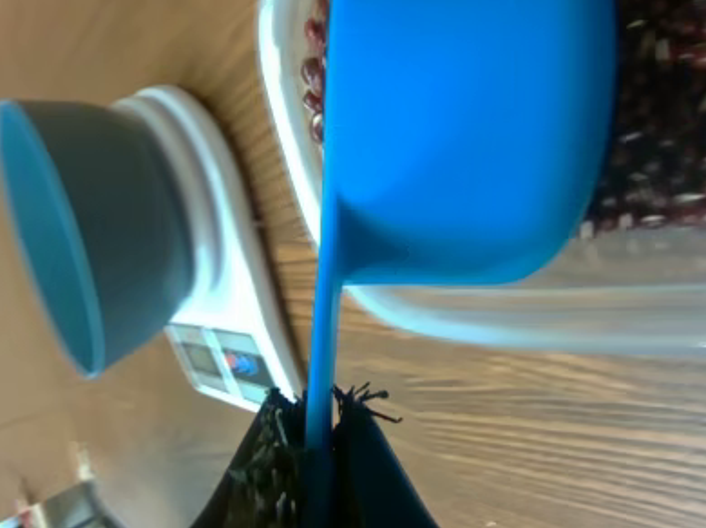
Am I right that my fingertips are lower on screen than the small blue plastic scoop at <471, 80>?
Yes.

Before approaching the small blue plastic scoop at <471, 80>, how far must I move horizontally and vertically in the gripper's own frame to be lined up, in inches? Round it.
In the end effector's frame, pointing the fingers straight at the small blue plastic scoop at <471, 80> calls for a shift of 1 in to the right and 2 in up.

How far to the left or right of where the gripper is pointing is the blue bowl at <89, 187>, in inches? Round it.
Roughly 5 in to the left for the blue bowl at <89, 187>.

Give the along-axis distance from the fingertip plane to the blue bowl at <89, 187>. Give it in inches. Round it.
Estimated 7 in.

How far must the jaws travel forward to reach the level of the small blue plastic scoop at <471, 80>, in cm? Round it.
Approx. 3 cm.

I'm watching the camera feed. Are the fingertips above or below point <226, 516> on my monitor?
In the photo, the fingertips are above point <226, 516>.

